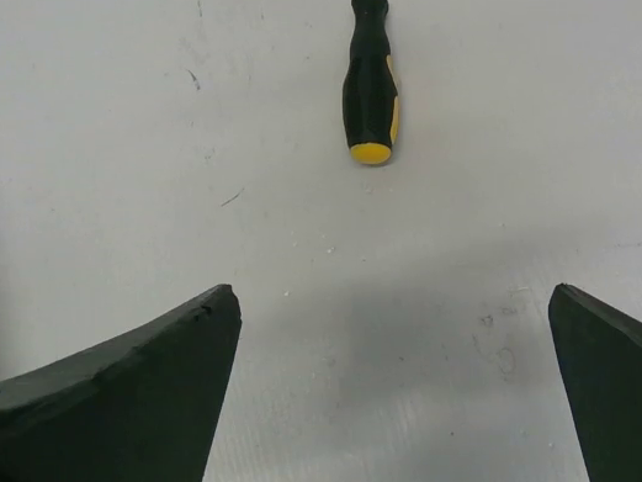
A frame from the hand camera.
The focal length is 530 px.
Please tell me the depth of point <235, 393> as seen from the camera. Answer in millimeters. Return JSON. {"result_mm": 242}
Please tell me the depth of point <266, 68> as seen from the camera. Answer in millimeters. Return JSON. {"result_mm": 270}
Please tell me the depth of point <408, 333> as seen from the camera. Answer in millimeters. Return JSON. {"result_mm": 225}
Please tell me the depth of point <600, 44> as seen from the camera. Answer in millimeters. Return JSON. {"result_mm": 224}
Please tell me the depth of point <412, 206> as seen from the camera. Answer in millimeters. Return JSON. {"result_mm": 235}
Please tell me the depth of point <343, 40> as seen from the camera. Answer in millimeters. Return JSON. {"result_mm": 261}
